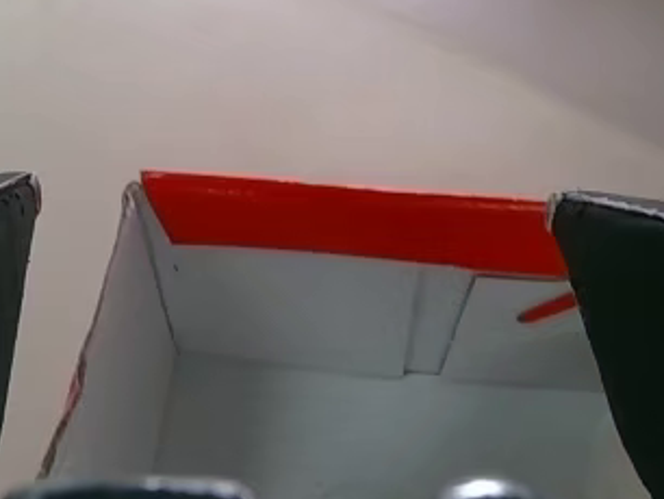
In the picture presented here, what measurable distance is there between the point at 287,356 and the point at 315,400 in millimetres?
14

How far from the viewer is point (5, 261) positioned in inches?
3.44

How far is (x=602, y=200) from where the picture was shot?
0.097 meters

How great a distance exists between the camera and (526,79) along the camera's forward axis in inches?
12.70

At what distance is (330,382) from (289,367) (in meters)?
0.012

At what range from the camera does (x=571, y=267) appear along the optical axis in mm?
105

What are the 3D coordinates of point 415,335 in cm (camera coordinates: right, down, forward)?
(2.1, 2.1, 22.5)

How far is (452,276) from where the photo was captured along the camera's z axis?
205mm

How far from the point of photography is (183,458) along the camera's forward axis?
22.5 cm

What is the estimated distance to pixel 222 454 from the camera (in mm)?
226

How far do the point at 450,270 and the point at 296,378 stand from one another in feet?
0.197

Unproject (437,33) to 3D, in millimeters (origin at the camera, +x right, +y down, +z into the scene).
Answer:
(41, -85, 336)

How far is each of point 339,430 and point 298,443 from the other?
0.011m

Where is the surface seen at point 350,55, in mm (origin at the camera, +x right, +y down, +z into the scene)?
(7, -75, 329)

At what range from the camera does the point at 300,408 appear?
0.767ft

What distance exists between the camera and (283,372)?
240mm
